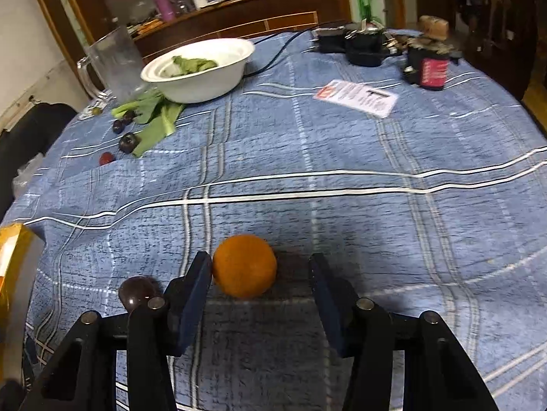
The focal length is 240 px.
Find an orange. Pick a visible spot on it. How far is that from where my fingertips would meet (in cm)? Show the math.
Where the fingertips would meet: pixel (260, 260), depth ≈ 12.9 cm
Orange: pixel (245, 266), depth ≈ 11.1 cm
Ahead = object depth - fingertip depth = 11.1 - 12.9 = -1.8 cm
Right of the fingertips ≈ -0.7 cm
Down from the fingertips ≈ -0.2 cm
Straight-line distance = √(ahead² + right² + down²) = √((-1.8)² + (-0.7)² + (-0.2)²) = 1.9 cm
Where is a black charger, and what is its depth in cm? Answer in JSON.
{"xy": [358, 41], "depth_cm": 23.9}
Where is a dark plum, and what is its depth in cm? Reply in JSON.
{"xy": [138, 292], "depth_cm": 12.4}
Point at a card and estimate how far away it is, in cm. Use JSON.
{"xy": [356, 97], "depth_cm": 22.2}
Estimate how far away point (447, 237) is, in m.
0.113
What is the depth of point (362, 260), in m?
0.122
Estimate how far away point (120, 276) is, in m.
0.153
